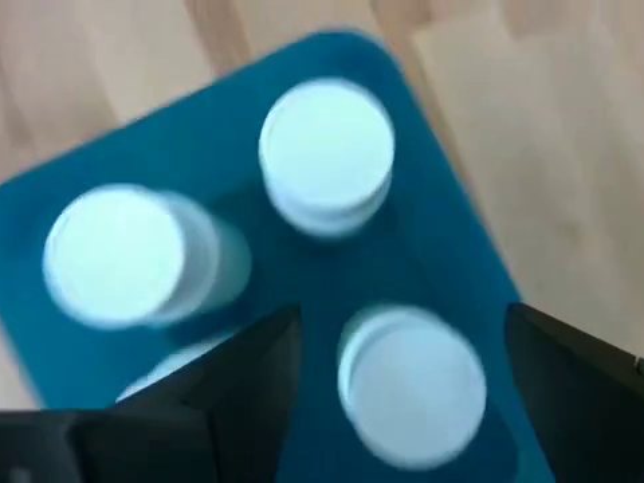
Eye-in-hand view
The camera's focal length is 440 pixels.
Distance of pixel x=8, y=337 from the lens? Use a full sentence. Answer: Relative to the camera, pixel x=8, y=337 sits at a depth of 18.6 cm.
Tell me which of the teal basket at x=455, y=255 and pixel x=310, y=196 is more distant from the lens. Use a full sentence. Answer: Between the teal basket at x=455, y=255 and pixel x=310, y=196, the object deeper in the scene is the teal basket at x=455, y=255.
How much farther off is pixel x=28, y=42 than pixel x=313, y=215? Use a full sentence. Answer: The offset in depth of pixel x=28, y=42 relative to pixel x=313, y=215 is 7.7 cm.
